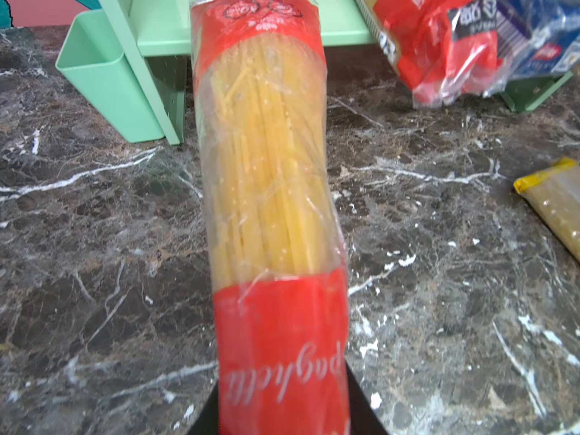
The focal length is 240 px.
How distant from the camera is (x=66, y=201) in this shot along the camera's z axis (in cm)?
27.2

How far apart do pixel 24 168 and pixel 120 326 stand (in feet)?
0.754

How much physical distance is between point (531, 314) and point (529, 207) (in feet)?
0.410

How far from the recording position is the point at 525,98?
1.153 ft

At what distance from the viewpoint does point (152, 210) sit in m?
0.273

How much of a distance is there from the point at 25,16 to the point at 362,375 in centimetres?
72.7

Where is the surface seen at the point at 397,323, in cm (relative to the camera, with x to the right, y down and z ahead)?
(10.2, 9.5, 23.9)

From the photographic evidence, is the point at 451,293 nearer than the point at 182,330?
No

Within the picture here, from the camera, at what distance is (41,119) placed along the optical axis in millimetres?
318

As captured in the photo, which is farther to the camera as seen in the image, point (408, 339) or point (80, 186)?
point (80, 186)

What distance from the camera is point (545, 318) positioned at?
249mm

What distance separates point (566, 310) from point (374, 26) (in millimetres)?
320

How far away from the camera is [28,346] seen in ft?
0.702

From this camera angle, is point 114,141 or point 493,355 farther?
point 114,141

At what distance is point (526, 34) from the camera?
17.4cm

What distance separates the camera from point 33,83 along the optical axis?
1.129 feet

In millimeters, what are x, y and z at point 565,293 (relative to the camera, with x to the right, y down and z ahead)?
(285, 73, 261)
